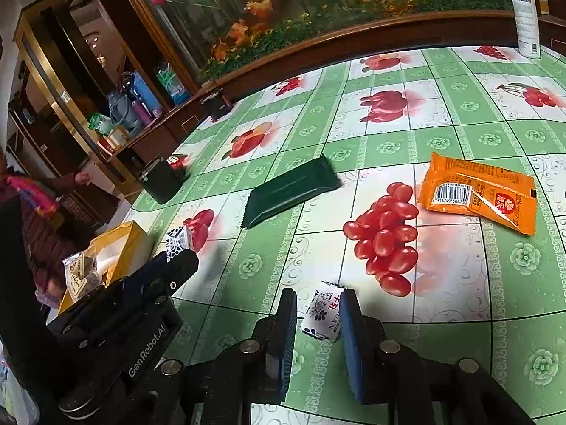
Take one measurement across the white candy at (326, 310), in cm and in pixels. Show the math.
Physical size ≈ 3.7 cm
Edge pixels: (316, 339), (336, 284)
Apparent size = √((336 - 316)² + (339 - 284)²) = 59 px
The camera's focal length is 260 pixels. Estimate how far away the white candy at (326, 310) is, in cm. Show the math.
Depth = focal length × physical size / apparent size = 260 × 3.7 / 59 = 16.3 cm
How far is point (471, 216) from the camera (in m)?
0.158
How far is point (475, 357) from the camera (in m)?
0.106
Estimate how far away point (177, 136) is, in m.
1.326
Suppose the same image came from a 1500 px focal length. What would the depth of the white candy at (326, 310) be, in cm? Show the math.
Depth = focal length × physical size / apparent size = 1500 × 3.7 / 59 = 94.1 cm
